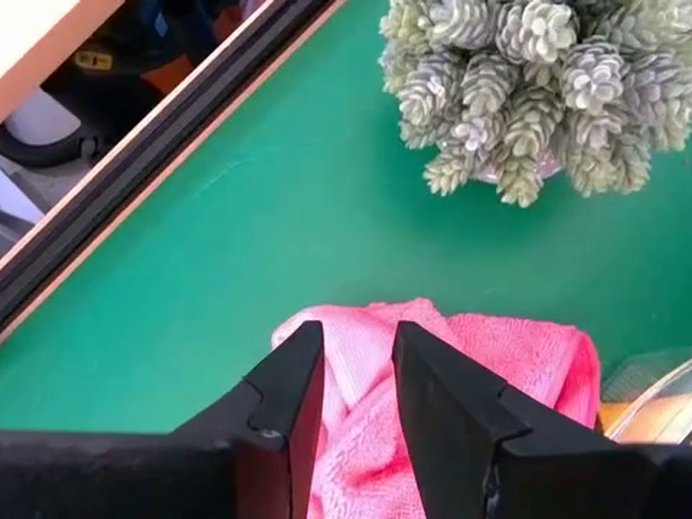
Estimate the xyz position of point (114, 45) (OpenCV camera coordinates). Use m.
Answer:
(-0.406, -0.376, 0.784)

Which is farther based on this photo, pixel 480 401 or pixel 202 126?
pixel 202 126

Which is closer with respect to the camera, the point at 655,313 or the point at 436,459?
the point at 436,459

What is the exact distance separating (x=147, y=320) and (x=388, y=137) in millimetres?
190

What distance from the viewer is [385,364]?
229 mm

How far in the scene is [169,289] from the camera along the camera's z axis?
0.929ft

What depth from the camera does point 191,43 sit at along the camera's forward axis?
30.96 inches

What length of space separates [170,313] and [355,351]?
125mm

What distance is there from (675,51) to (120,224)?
0.961ft

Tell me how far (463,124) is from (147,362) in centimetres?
22.1

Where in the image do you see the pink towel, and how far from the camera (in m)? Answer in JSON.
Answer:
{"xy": [361, 378], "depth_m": 0.226}

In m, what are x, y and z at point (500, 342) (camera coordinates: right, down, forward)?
(0.080, 0.043, 0.250)

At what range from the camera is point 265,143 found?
0.985ft

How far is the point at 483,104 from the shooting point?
188 millimetres

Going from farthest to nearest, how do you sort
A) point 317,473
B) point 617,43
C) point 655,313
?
point 655,313 > point 317,473 > point 617,43

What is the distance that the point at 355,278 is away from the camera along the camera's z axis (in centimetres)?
28.4

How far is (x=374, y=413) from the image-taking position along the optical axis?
0.221 metres

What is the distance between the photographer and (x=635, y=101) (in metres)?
0.180
